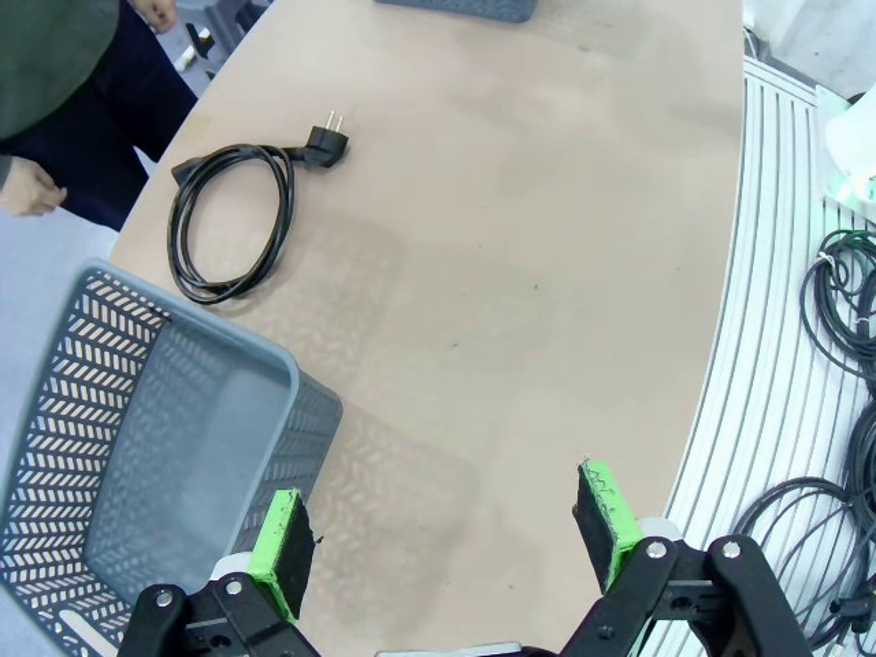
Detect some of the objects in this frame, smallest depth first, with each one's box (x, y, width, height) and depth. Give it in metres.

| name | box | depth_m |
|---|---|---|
| gray plastic basket | [0, 261, 342, 396] | 0.403 |
| black power cable | [167, 112, 181, 193] | 0.425 |
| coiled black cable | [799, 230, 77, 166] | 0.508 |

